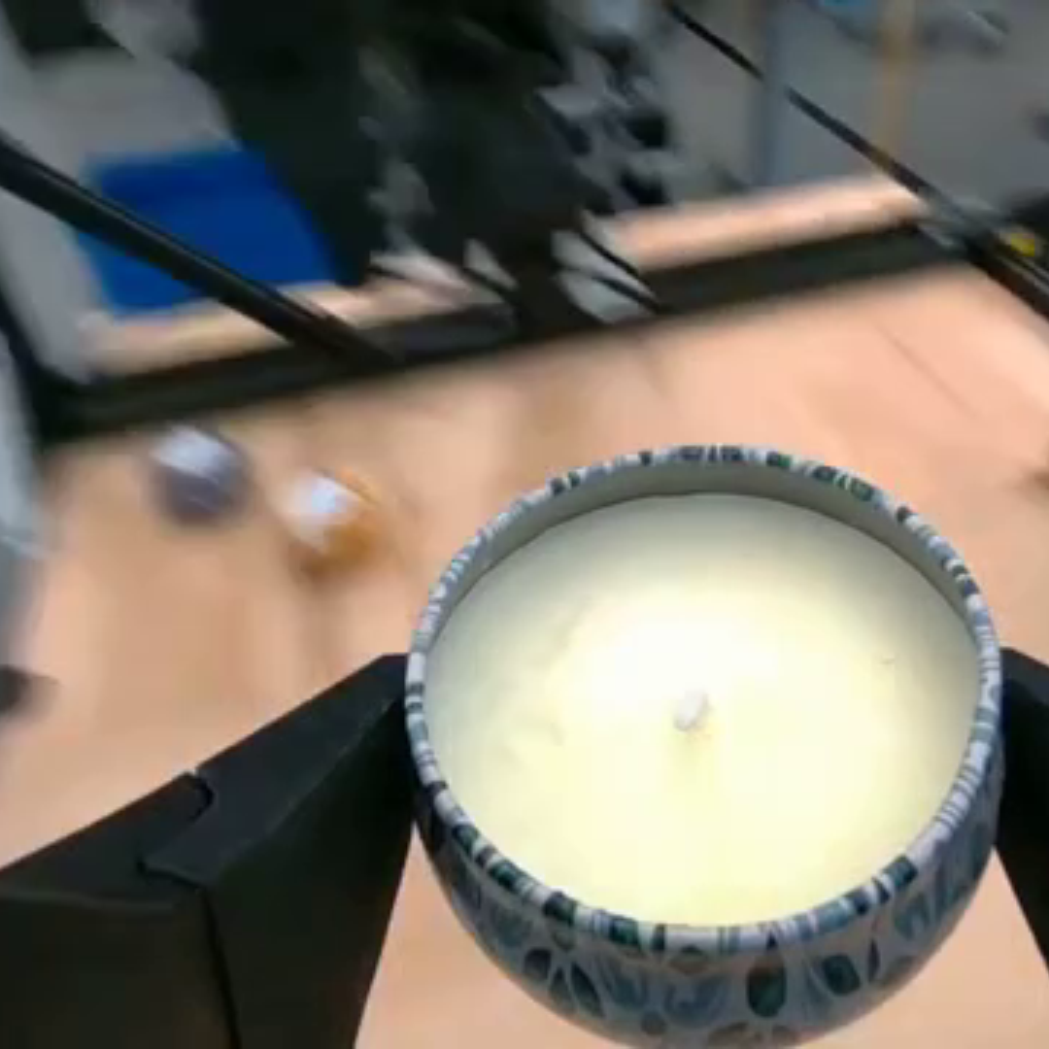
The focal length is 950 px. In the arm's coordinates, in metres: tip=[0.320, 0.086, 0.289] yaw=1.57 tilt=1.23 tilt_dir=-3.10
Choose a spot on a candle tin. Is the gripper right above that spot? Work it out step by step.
Candle tin: at (700, 715)
Going straight down, the gripper lands at: (686, 690)
Gap right in the image ≈ 0.002 m
Gap up in the image ≈ -0.009 m
Image right, in the arm's axes = (cos(yaw), sin(yaw)) = (cos(1.57), sin(1.57)) = (0.001, 1.000)
Image up, in the arm's axes = (-sin(yaw), cos(yaw)) = (-1.000, 0.001)
Move = gap right · image right + gap up · image up = 0.002 · (0.001, 1.000) + (-0.009) · (-1.000, 0.001) = (0.009, 0.002) m
New position = tip + move = (0.320, 0.086) + (0.009, 0.002) = (0.329, 0.088) m
Length of the move = √(0.009² + 0.002²) = 0.009 m
Lined up (within 0.02 m)? 0.009 < 0.02, so yes
